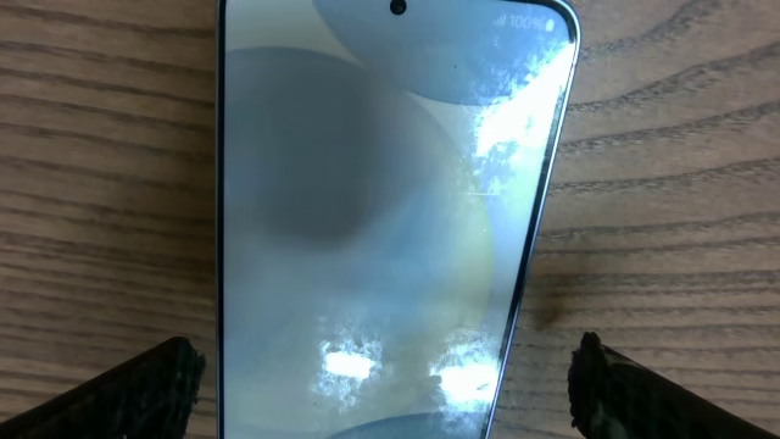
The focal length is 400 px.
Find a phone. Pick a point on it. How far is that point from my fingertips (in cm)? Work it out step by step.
Where the fingertips would meet: at (387, 360), depth ≈ 9.5 cm
Phone: at (391, 101), depth ≈ 8.3 cm
Ahead = object depth - fingertip depth = 8.3 - 9.5 = -1.2 cm
Right of the fingertips ≈ 0.1 cm
Down from the fingertips ≈ -5.9 cm
Total distance = √(ahead² + right² + down²) = √((-1.2)² + 0.1² + (-5.9)²) = 6.0 cm
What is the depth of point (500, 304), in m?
0.096
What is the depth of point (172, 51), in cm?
9.2
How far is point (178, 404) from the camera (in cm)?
8.8
